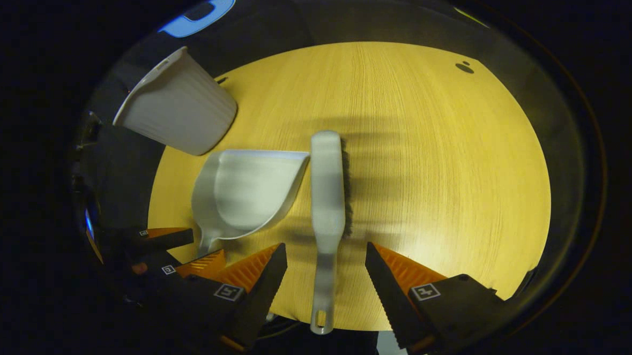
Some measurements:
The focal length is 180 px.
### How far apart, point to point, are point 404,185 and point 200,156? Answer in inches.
Approximately 14.5 inches.

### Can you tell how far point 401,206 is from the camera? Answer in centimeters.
Maybe 17.3 centimeters.

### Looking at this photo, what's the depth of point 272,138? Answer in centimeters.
Somewhere near 24.4 centimeters.

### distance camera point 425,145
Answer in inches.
7.2 inches or so.

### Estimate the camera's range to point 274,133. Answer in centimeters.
Roughly 24.7 centimeters.

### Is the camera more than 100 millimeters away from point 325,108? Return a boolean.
True

